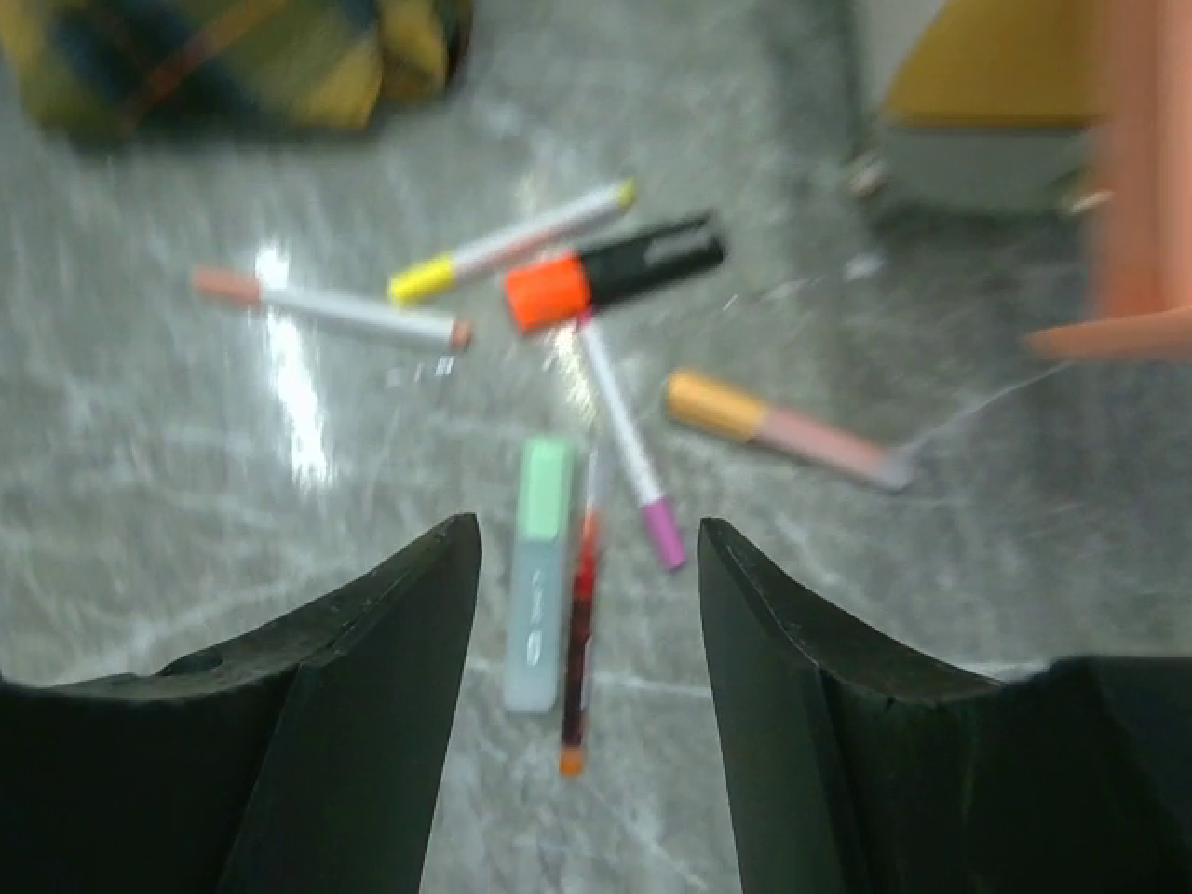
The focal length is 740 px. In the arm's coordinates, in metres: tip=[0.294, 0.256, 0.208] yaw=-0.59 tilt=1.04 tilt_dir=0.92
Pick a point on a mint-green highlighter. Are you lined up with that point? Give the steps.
Mint-green highlighter: at (548, 457)
Spot straight below the gripper: (561, 550)
Offset right in the image ≈ -0.006 m
Offset up in the image ≈ 0.040 m
Image right, in the arm's axes = (cos(yaw), sin(yaw)) = (cos(-0.59), sin(-0.59)) = (0.831, -0.556)
Image up, in the arm's axes = (-sin(yaw), cos(yaw)) = (0.556, 0.831)
Move = offset right × image right + offset up × image up = -0.006 × (0.831, -0.556) + 0.040 × (0.556, 0.831) = (0.017, 0.037) m
Target = tip + move = (0.294, 0.256) + (0.017, 0.037) = (0.311, 0.293) m
Length of the move = √(0.017² + 0.037²) = 0.041 m
Lined up (within 0.02 m)? 0.041 ≥ 0.02, so no
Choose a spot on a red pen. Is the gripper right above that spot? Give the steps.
Red pen: at (589, 531)
Spot straight below the gripper: (561, 550)
Offset right in the image ≈ 0.013 m
Offset up in the image ≈ 0.009 m
Image right, in the arm's axes = (cos(yaw), sin(yaw)) = (cos(-0.59), sin(-0.59)) = (0.831, -0.556)
Image up, in the arm's axes = (-sin(yaw), cos(yaw)) = (0.556, 0.831)
Move = offset right × image right + offset up × image up = 0.013 × (0.831, -0.556) + 0.009 × (0.556, 0.831) = (0.016, 0.000) m
Target = tip + move = (0.294, 0.256) + (0.016, 0.000) = (0.310, 0.256) m
Length of the move = √(0.016² + 0.000²) = 0.016 m
Lined up (within 0.02 m)? 0.016 < 0.02, so yes
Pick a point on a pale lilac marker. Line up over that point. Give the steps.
Pale lilac marker: at (636, 460)
Spot straight below the gripper: (561, 550)
Offset right in the image ≈ 0.033 m
Offset up in the image ≈ 0.040 m
Image right, in the arm's axes = (cos(yaw), sin(yaw)) = (cos(-0.59), sin(-0.59)) = (0.831, -0.556)
Image up, in the arm's axes = (-sin(yaw), cos(yaw)) = (0.556, 0.831)
Move = offset right × image right + offset up × image up = 0.033 × (0.831, -0.556) + 0.040 × (0.556, 0.831) = (0.050, 0.015) m
Target = tip + move = (0.294, 0.256) + (0.050, 0.015) = (0.344, 0.271) m
Length of the move = √(0.050² + 0.015²) = 0.052 m
Lined up before moving (within 0.02 m)? 0.052 ≥ 0.02, so no
